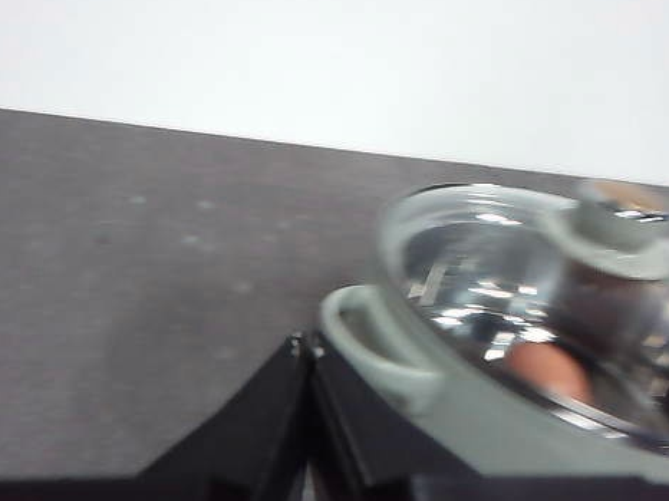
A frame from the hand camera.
(1) For the fingers to point straight at the egg at x=550, y=372, how much horizontal and vertical travel is needed?
A: right by 14.1 cm; down by 14.3 cm
B: left by 14.1 cm; down by 14.3 cm
C: left by 14.1 cm; up by 14.3 cm
D: right by 14.1 cm; up by 14.3 cm
Solution: A
(2) How far should the end effector advance along its axis to be level with the egg at x=550, y=372?
A: 8.5 cm
B: 13.3 cm
C: 20.9 cm
D: 5.4 cm
Solution: C
